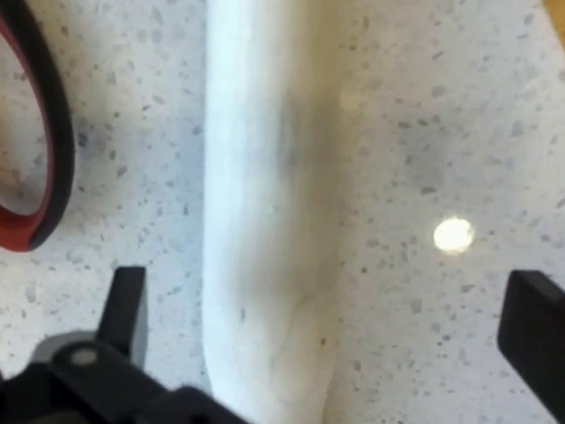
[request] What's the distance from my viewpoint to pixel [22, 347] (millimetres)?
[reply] 224 millimeters.
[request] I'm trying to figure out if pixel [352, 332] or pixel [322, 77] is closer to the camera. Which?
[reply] Pixel [322, 77].
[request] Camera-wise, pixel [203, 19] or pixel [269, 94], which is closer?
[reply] Pixel [269, 94].
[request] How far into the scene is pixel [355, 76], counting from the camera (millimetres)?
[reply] 187 millimeters.
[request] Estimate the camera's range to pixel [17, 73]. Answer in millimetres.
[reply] 184 millimeters.
